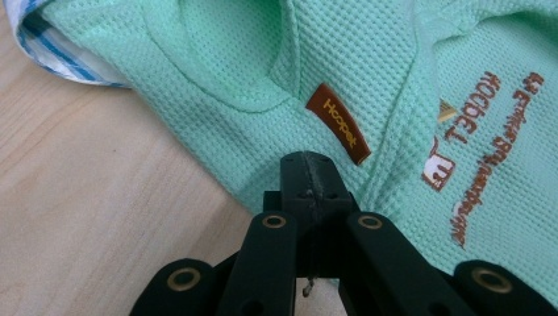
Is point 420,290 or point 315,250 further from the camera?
point 315,250

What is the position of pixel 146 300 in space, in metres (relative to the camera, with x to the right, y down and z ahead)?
(-0.024, 0.026, 0.051)

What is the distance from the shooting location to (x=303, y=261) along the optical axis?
7.7 centimetres

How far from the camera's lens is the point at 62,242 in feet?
0.332

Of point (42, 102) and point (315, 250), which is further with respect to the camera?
point (42, 102)

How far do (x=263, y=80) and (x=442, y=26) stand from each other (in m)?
0.081

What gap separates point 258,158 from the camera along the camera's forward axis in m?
0.095

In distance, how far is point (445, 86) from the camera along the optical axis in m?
0.115

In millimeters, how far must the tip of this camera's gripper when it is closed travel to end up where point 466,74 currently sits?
81

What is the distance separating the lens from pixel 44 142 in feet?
0.357

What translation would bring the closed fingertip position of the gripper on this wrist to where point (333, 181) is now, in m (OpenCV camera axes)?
(0.006, -0.001, -0.030)

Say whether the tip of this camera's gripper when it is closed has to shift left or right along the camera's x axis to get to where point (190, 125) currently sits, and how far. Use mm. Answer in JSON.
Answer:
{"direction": "left", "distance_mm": 39}

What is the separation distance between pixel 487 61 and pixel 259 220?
0.407 feet

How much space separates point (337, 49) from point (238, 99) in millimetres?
36

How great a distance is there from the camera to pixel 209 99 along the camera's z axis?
0.310 feet

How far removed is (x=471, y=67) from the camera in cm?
12.0

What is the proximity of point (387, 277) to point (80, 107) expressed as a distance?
4.89 inches

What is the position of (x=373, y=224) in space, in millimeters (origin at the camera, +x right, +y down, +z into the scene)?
(23, 16, 70)

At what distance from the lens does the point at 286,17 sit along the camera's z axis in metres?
0.095

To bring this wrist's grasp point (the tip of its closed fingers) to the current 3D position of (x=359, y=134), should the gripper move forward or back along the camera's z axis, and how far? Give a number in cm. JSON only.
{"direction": "back", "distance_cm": 1.9}

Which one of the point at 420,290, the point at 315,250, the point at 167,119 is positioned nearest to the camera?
the point at 420,290

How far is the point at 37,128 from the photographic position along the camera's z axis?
0.110m

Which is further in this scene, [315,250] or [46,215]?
[46,215]

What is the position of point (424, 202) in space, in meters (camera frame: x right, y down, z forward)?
(0.050, 0.015, 0.098)

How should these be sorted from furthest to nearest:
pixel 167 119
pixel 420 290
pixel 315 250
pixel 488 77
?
1. pixel 488 77
2. pixel 167 119
3. pixel 315 250
4. pixel 420 290

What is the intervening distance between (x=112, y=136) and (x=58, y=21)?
0.136 feet
